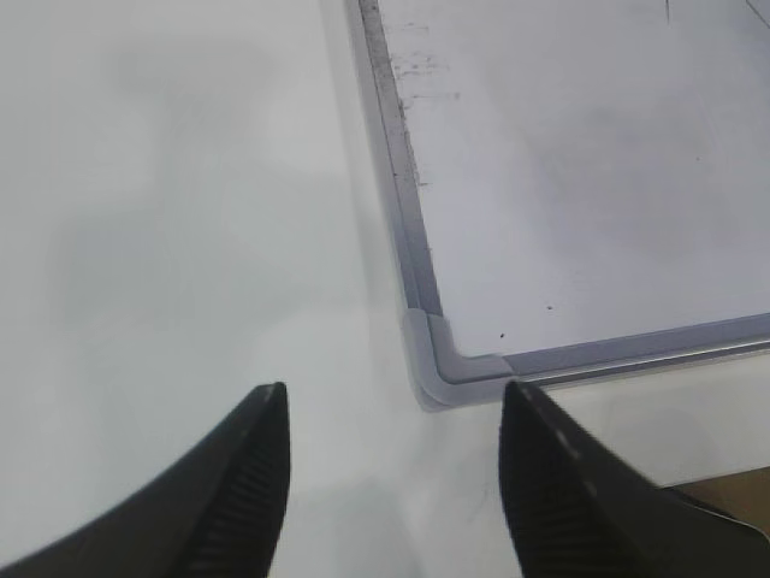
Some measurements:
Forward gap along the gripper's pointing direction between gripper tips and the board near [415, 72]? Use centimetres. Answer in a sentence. Projected onto the approach axis, the distance from the fingertips to the board near [415, 72] comes to 24.2 cm.
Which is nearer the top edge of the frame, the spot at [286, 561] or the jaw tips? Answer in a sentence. The jaw tips are closer to the top edge than the spot at [286, 561].
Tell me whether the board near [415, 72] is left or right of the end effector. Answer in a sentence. In the photo, the board near [415, 72] is found to the right of the gripper.
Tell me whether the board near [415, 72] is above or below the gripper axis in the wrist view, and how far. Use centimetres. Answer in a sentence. In the tool frame, the up-or-down offset from the tool line to the board near [415, 72] is 6.0 cm up.
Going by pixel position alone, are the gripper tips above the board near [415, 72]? No.
